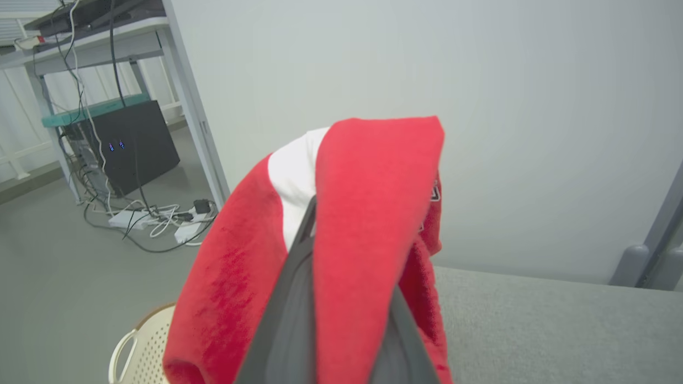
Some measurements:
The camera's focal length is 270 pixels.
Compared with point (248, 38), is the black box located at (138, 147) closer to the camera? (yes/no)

No.

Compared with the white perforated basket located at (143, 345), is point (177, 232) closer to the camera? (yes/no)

No.

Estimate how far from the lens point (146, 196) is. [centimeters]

About 152.0cm.

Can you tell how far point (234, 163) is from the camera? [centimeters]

About 72.7cm.

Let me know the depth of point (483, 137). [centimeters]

About 49.8cm.

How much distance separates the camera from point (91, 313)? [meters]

About 0.850m.

